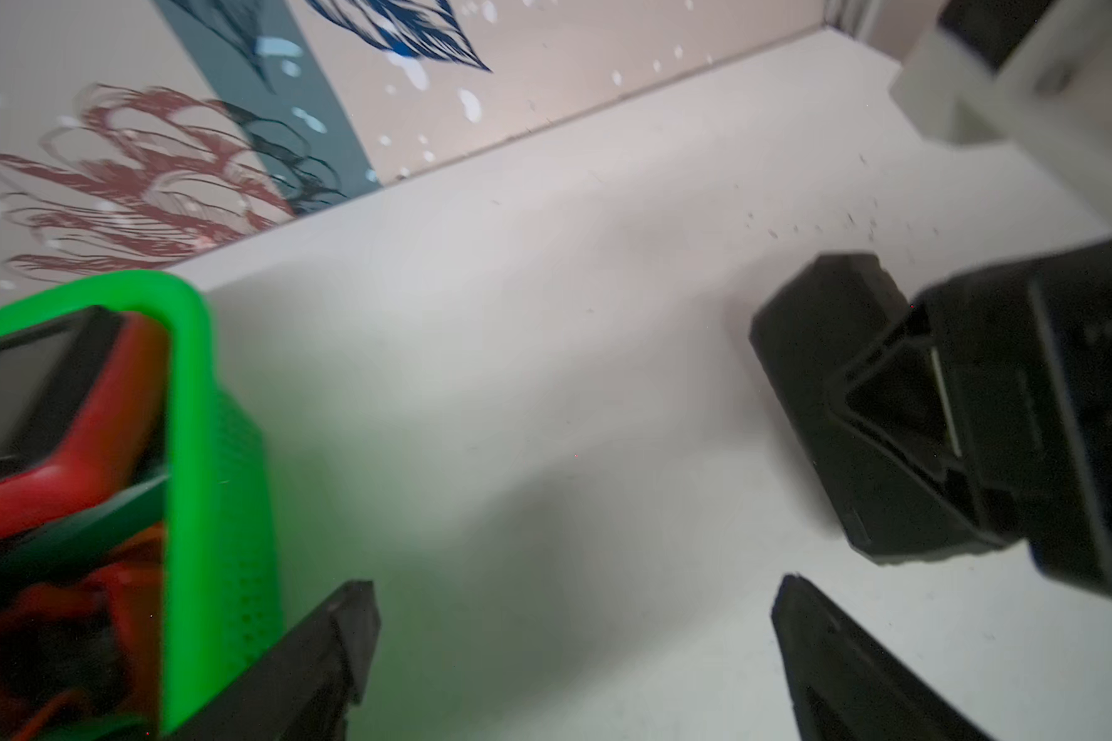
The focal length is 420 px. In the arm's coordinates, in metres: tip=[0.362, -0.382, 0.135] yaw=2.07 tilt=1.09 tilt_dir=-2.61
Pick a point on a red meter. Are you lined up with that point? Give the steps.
Red meter: pixel (91, 406)
Going straight down, the gripper lands at: (593, 636)
Gap right in the picture ≈ -0.183 m
Gap up in the picture ≈ 0.064 m
Picture right, in the arm's axes = (cos(yaw), sin(yaw)) = (cos(2.07), sin(2.07)) = (-0.479, 0.878)
Picture up, in the arm's axes = (-sin(yaw), cos(yaw)) = (-0.878, -0.479)
Move = gap right × picture right + gap up × picture up = -0.183 × (-0.479, 0.878) + 0.064 × (-0.878, -0.479) = (0.031, -0.191) m
Target = tip + move = (0.362, -0.382) + (0.031, -0.191) = (0.393, -0.573) m
Length of the move = √(0.031² + (-0.191)²) = 0.193 m
Lined up (within 0.02 m)? 0.193 ≥ 0.02, so no
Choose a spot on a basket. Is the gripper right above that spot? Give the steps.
Basket: pixel (202, 445)
Going straight down, the gripper lands at: (593, 636)
Gap right in the picture ≈ -0.141 m
Gap up in the picture ≈ 0.053 m
Picture right, in the arm's axes = (cos(yaw), sin(yaw)) = (cos(2.07), sin(2.07)) = (-0.479, 0.878)
Picture up, in the arm's axes = (-sin(yaw), cos(yaw)) = (-0.878, -0.479)
Move = gap right × picture right + gap up × picture up = -0.141 × (-0.479, 0.878) + 0.053 × (-0.878, -0.479) = (0.021, -0.149) m
Target = tip + move = (0.362, -0.382) + (0.021, -0.149) = (0.383, -0.531) m
Length of the move = √(0.021² + (-0.149)²) = 0.150 m
Lined up (within 0.02 m)? 0.150 ≥ 0.02, so no
